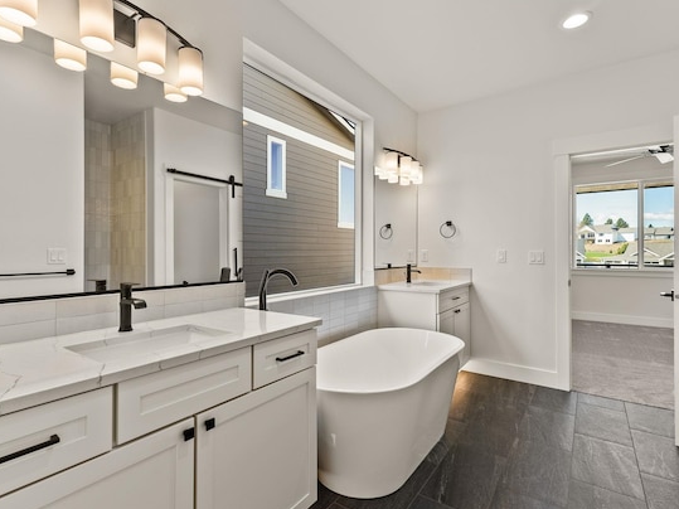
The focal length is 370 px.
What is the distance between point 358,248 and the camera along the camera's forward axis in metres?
3.35

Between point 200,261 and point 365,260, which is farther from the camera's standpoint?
point 365,260

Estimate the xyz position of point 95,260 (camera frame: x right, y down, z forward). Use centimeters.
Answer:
(-98, 2, 144)

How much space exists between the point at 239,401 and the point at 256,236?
1886 mm

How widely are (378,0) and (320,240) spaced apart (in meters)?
2.01

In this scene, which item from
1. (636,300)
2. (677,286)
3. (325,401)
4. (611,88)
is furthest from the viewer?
(636,300)

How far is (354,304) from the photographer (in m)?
3.04

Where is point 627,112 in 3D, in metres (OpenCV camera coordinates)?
(2.32, -1.14, 3.07)

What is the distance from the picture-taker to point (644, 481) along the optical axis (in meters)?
1.97

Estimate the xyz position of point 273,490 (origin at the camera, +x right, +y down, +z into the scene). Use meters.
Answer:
(-0.25, 0.90, 1.39)

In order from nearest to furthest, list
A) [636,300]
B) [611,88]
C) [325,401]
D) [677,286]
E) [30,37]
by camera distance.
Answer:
[30,37] → [325,401] → [677,286] → [611,88] → [636,300]

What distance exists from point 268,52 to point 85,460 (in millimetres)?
2243

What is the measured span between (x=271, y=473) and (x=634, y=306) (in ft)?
21.7

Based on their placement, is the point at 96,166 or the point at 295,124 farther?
the point at 295,124

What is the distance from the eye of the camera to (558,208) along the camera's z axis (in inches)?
130

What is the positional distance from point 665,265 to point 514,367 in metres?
4.09

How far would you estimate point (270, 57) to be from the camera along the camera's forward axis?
2.30 metres

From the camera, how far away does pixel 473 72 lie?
3.24m

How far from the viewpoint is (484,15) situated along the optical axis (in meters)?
2.49

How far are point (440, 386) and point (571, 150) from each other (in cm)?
246

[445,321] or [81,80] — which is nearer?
[81,80]

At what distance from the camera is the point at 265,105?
3.07 metres

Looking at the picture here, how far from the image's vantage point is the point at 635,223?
5.99m
